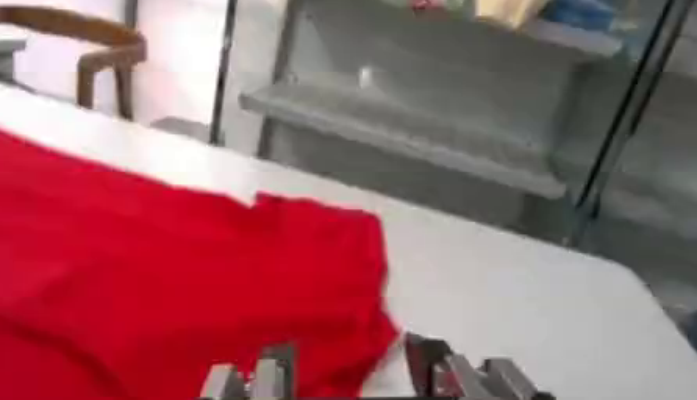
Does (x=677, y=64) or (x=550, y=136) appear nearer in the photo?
(x=677, y=64)

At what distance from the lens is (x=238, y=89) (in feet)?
4.689

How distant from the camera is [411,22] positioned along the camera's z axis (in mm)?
1635

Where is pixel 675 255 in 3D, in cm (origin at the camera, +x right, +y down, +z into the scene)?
(81.3, 13.8, 127.5)

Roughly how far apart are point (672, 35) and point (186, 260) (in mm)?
1135

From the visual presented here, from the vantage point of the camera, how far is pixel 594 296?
57.6 centimetres

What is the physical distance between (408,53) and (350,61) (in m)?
0.186

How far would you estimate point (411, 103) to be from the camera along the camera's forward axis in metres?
1.701

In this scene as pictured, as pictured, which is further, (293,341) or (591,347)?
(591,347)

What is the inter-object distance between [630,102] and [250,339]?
110.9 cm

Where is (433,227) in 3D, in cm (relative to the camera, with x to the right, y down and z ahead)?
(10.8, 3.5, 65.7)

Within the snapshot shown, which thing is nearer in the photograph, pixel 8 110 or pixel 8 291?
pixel 8 291

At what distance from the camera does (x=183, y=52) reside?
2048mm

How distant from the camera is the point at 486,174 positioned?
4.515ft

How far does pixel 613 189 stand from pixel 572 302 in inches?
32.01

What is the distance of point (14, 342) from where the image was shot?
29.7cm

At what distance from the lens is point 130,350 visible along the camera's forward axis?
1.023 ft
